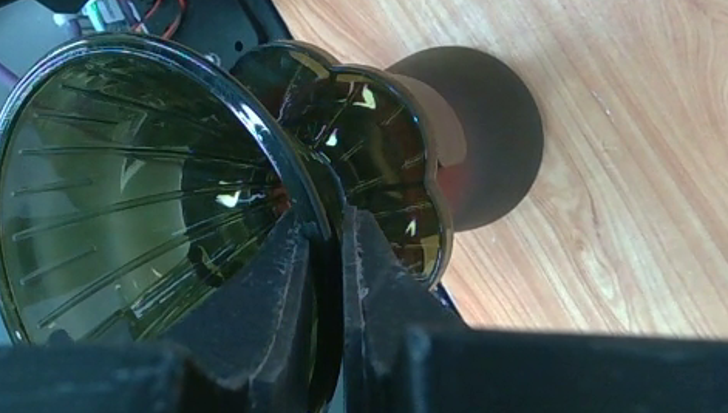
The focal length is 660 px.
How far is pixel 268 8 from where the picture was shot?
0.372 meters

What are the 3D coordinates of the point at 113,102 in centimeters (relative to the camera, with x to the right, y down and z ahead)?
(-6.4, -2.6, 16.3)

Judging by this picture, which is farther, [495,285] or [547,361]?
[495,285]

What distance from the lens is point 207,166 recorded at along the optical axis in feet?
0.583

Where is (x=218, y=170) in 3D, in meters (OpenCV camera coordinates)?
(-0.039, -0.010, 0.178)

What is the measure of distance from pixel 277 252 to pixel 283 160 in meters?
0.022

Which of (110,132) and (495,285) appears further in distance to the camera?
(495,285)

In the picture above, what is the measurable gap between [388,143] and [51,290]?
0.098 m

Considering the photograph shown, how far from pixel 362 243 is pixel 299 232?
13mm

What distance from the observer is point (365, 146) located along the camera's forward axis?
17.8 cm

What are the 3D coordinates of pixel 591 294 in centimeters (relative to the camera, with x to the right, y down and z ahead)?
(10.6, 4.0, 32.2)

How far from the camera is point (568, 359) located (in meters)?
0.035

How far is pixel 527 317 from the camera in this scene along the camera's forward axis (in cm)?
33.9

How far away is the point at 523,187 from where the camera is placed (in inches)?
12.46

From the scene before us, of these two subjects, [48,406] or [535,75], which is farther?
[535,75]

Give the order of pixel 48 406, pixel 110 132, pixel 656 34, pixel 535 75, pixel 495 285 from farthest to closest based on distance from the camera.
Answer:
1. pixel 495 285
2. pixel 535 75
3. pixel 656 34
4. pixel 110 132
5. pixel 48 406

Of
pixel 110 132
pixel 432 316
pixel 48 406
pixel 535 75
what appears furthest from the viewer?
pixel 535 75

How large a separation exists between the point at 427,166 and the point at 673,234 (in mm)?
164

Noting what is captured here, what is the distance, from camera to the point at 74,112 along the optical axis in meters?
0.161

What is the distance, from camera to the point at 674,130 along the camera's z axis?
28.7cm

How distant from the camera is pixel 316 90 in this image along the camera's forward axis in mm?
184

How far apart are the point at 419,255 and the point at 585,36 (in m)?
0.167

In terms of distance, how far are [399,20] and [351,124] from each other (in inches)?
6.86
